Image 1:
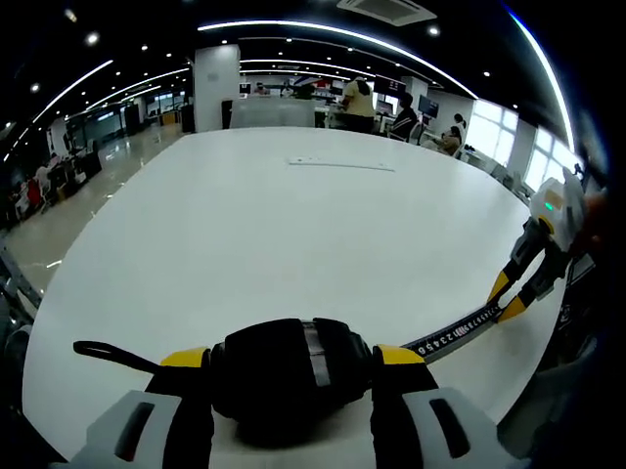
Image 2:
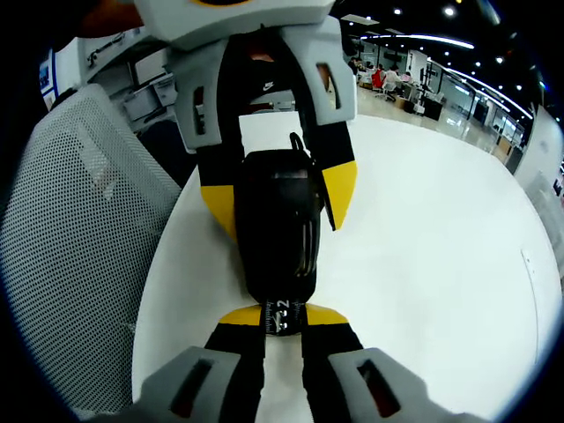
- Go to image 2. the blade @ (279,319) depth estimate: 10.5 cm
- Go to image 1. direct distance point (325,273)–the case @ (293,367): 15.1 cm
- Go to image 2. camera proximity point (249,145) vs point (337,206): Point (337,206)
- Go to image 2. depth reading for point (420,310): 11.1 cm
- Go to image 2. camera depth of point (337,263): 14.7 cm
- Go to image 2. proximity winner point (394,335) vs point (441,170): Point (394,335)
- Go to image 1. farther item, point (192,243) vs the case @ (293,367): Point (192,243)
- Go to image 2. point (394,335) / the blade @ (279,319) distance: 9.0 cm
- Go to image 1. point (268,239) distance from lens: 25.0 cm
